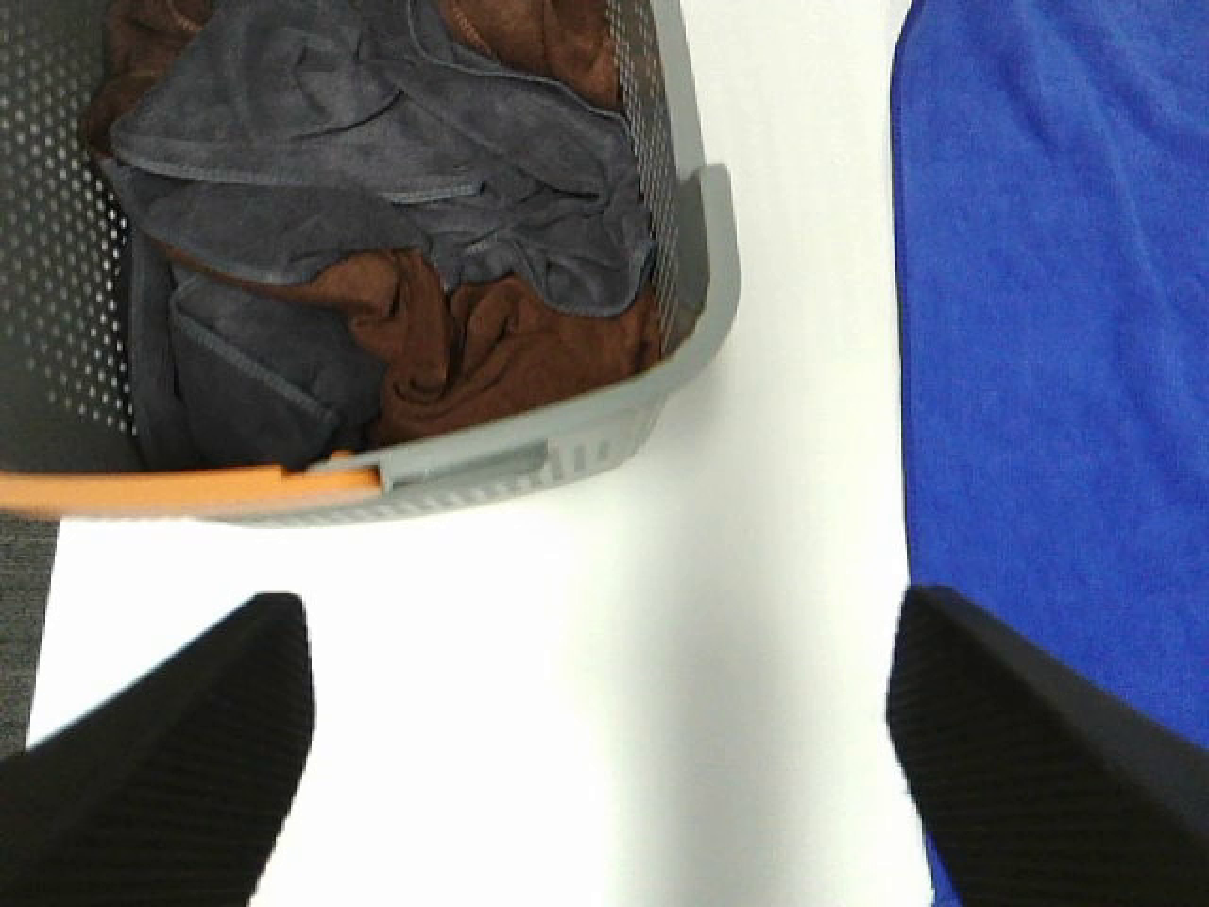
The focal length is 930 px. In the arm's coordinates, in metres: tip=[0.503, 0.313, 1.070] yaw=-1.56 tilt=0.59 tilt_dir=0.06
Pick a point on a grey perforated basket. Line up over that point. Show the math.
Grey perforated basket: pixel (65, 388)
Where the gripper would land: (605, 633)
Gap right in the image ≈ -0.204 m
Gap up in the image ≈ 0.089 m
Image right, in the arm's axes = (cos(yaw), sin(yaw)) = (cos(-1.56), sin(-1.56)) = (0.011, -1.000)
Image up, in the arm's axes = (-sin(yaw), cos(yaw)) = (1.000, 0.011)
Move = gap right · image right + gap up · image up = -0.204 · (0.011, -1.000) + 0.089 · (1.000, 0.011) = (0.087, 0.205) m
Target = tip + move = (0.503, 0.313) + (0.087, 0.205) = (0.590, 0.518) m
Distance to move = √(0.087² + 0.205²) = 0.223 m
Lined up before the move (within 0.02 m)? 0.223 ≥ 0.02, so no
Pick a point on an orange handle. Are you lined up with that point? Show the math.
Orange handle: pixel (254, 490)
Where the gripper would land: (605, 633)
Gap right in the image ≈ -0.105 m
Gap up in the image ≈ 0.042 m
Image right, in the arm's axes = (cos(yaw), sin(yaw)) = (cos(-1.56), sin(-1.56)) = (0.011, -1.000)
Image up, in the arm's axes = (-sin(yaw), cos(yaw)) = (1.000, 0.011)
Move = gap right · image right + gap up · image up = -0.105 · (0.011, -1.000) + 0.042 · (1.000, 0.011) = (0.041, 0.105) m
Target = tip + move = (0.503, 0.313) + (0.041, 0.105) = (0.544, 0.418) m
Distance to move = √(0.041² + 0.105²) = 0.113 m
Lined up (within 0.02 m)? 0.113 ≥ 0.02, so no
